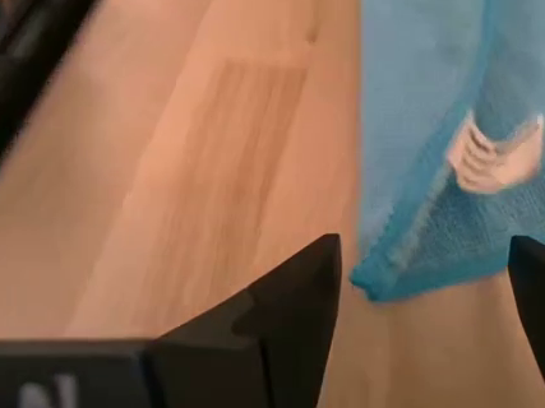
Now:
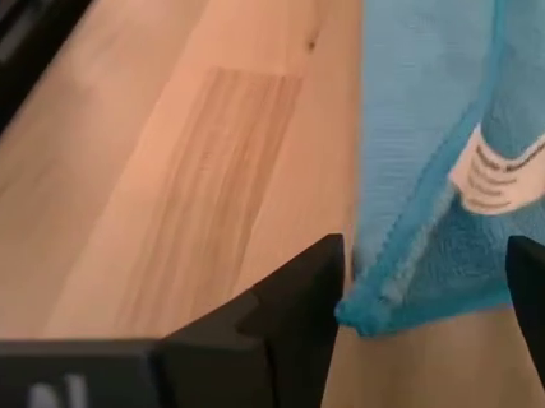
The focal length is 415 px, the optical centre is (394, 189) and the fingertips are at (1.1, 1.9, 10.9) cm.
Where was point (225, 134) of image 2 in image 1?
[236, 122]
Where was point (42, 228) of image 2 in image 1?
[68, 214]
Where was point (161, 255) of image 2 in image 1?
[182, 235]
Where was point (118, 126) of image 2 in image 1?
[133, 117]
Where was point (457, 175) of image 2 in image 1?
[452, 158]
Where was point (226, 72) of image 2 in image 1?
[234, 64]
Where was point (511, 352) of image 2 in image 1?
[506, 316]
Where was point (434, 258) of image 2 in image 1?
[433, 232]
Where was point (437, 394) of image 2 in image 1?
[439, 354]
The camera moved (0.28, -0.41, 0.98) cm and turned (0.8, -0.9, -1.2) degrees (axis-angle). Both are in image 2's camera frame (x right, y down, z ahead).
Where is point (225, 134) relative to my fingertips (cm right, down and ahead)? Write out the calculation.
Match in image 1: (236, 122)
Lens distortion: small
Without the rotation = (236, 122) rotated by (-0.8, 0.9, 1.2) degrees = (245, 125)
Parallax in x = 245 - 225 = 20 px
Pixels from centre = 245 - 394 = -149 px
Depth = (focal length * move right - pixels from centre * move ahead) / parallax = (415 * 0.28 - (-149) * 0.98) / 20 = (116.2 - (-146.02)) / 20 = 262.22 / 20 = 13.1 cm
Right of the camera = (x - centre x) * depth / focal length = (225 - 394) * 13.1 / 415 = -5.3 cm
Down from the camera = (y - centre y) * depth / focal length = (134 - 189) * 13.1 / 415 = -1.7 cm
Offset = (right, down, depth) - fingertips = (-5.3, -1.7, 13.1) - (1.1, 1.9, 10.9) = (-6.4, -3.6, 2.2) cm
Between the fingers? no
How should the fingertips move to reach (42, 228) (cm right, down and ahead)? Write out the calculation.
Match in image 1: (68, 214)
Lens distortion: small
Without the rotation = (68, 214) rotated by (-0.8, 0.9, 1.2) degrees = (78, 213)
Parallax in x = 78 - 42 = 36 px
Pixels from centre = 78 - 394 = -316 px
Depth = (focal length * move right - pixels from centre * move ahead) / parallax = (415 * 0.28 - (-316) * 0.98) / 36 = (116.2 - (-309.68)) / 36 = 425.88 / 36 = 11.8 cm
Right of the camera: about -10.2 cm
Down from the camera: about 1.1 cm
Offset = (right, down, depth) - fingertips = (-10.2, 1.1, 11.8) - (1.1, 1.9, 10.9) = (-11.3, -0.8, 0.9) cm
Between the fingers? no
